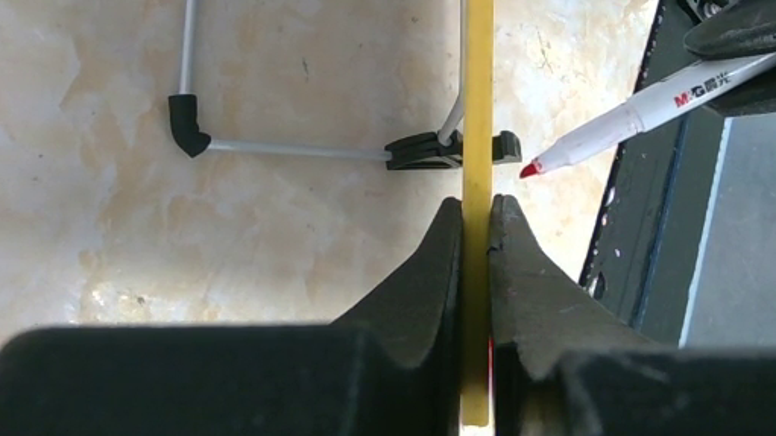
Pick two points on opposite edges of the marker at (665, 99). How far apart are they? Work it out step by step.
Actual span: about 6.5 cm
Endpoints: (521, 172), (753, 56)
Apparent span = sqrt((753 - 521)^2 + (172 - 56)^2) = 259 px
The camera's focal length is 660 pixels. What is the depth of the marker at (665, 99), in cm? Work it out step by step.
Distance = focal length * actual span / apparent span = 660 * 6.5 / 259 = 16.6 cm
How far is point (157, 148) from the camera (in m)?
0.262
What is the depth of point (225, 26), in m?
0.285
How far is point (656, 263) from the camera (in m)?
0.485
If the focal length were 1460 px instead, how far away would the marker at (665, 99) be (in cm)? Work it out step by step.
Distance = focal length * actual span / apparent span = 1460 * 6.5 / 259 = 36.6 cm
